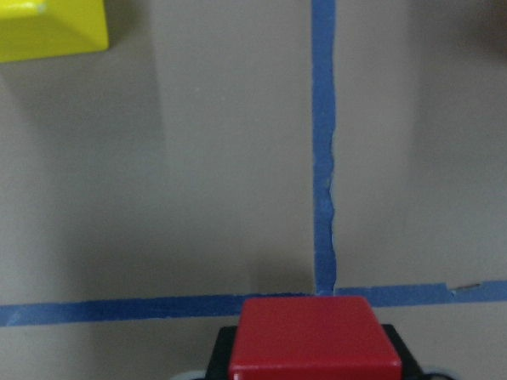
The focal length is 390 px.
- range to the red block at pixel (307, 352) from gripper tips: 1.8 inches
